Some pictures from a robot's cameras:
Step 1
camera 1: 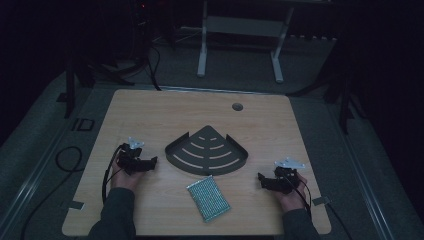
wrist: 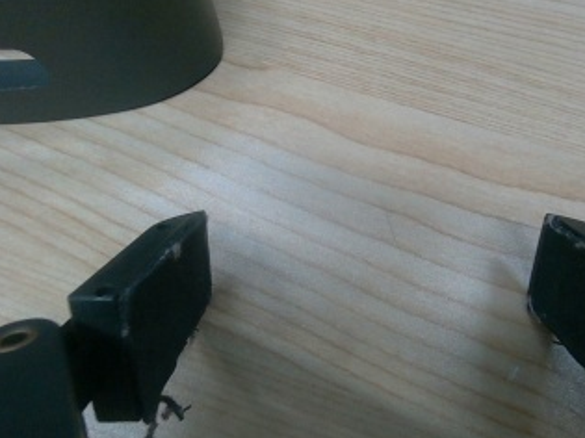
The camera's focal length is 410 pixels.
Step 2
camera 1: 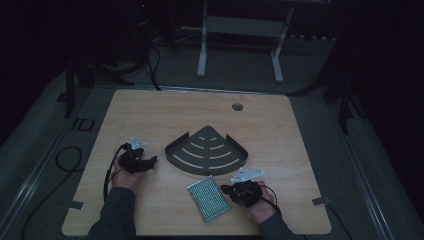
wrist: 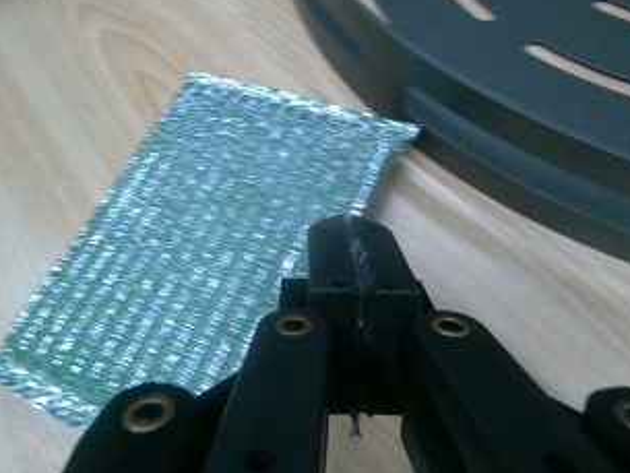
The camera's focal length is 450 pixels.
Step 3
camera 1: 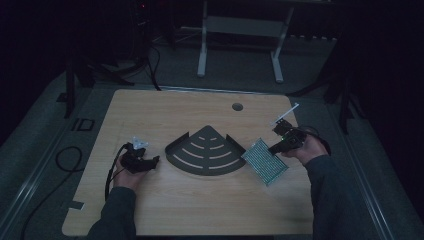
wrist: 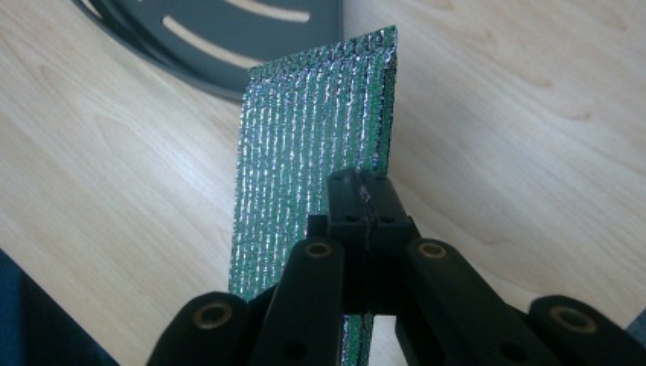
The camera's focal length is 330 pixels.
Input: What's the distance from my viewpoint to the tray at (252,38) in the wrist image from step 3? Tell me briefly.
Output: 23.7 cm from the camera.
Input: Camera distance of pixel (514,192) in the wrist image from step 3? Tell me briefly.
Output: Approximately 22.3 cm.
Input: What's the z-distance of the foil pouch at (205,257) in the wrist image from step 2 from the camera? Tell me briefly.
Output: 15.0 cm from the camera.
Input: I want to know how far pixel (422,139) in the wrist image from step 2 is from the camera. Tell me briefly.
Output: Around 16.1 cm.
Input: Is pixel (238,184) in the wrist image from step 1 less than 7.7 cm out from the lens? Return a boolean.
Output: false
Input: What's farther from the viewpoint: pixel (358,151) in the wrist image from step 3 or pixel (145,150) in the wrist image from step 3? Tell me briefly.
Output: Pixel (145,150) in the wrist image from step 3 is more distant.
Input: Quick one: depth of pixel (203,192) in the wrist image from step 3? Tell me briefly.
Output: Pixel (203,192) in the wrist image from step 3 sits about 24.0 cm away.
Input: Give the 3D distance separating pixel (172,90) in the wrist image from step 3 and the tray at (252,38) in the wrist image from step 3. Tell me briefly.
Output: It's about 6.9 cm.
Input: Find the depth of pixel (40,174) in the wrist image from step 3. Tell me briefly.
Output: Approximately 25.1 cm.
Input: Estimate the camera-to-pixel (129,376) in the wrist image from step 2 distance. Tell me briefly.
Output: Around 13.1 cm.
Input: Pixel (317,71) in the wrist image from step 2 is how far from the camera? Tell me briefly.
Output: 18.9 cm.
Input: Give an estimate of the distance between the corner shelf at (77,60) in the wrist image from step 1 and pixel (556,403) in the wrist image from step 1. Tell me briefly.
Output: Around 15.0 cm.
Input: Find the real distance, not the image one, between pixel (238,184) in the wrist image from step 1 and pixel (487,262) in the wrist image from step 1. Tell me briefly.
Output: Straight line: 7.2 cm.
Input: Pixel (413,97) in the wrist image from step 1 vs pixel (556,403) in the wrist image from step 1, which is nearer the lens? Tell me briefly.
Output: That would be pixel (556,403) in the wrist image from step 1.
